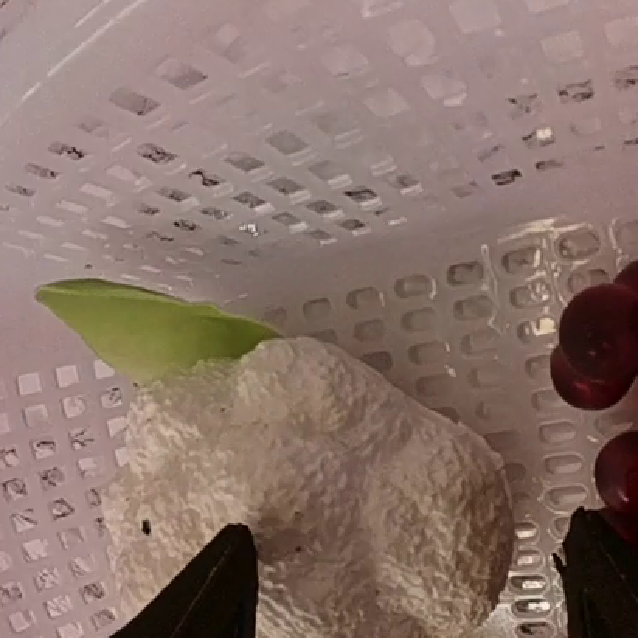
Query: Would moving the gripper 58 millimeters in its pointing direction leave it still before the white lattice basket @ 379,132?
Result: nope
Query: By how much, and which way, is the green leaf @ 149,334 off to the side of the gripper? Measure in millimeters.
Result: Estimate: 63 millimeters left.
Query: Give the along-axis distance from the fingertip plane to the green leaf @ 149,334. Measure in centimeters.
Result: About 4 centimeters along the axis.
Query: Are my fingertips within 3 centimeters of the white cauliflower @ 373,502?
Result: yep
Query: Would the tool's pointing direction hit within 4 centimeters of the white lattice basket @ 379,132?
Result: nope
